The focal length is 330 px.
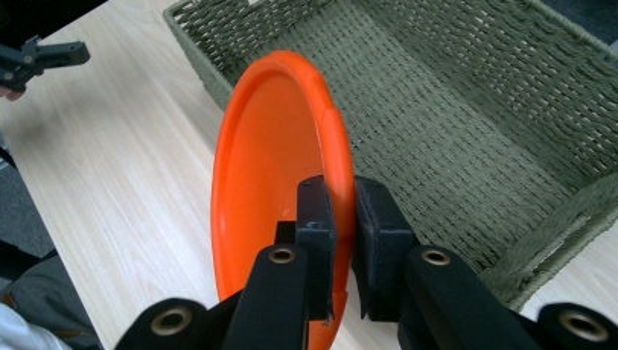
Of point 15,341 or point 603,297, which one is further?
point 15,341

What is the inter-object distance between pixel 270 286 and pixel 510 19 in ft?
1.19

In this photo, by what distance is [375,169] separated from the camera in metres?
0.37

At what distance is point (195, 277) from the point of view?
34.9cm

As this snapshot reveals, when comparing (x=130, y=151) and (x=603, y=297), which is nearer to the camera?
(x=603, y=297)

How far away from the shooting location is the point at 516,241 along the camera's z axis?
33.0cm

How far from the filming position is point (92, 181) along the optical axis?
0.40 metres

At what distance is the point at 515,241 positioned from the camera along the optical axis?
1.082ft

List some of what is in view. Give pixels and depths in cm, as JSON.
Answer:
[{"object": "plate", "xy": [268, 178], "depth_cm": 20.6}, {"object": "basket", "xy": [471, 95], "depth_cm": 38.8}]

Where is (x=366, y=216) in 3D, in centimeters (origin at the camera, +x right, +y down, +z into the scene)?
(1.4, 1.0, 8.1)

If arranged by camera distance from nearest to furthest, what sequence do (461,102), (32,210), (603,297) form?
(603,297) < (461,102) < (32,210)

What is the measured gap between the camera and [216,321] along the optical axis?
0.06 metres

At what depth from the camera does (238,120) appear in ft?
0.71

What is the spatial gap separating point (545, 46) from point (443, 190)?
0.16 meters

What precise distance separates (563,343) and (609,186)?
0.32 m

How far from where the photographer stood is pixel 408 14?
0.41 m

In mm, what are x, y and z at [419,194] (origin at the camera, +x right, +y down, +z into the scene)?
(118, 20, 356)

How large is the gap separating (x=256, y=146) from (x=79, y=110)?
14.11 inches
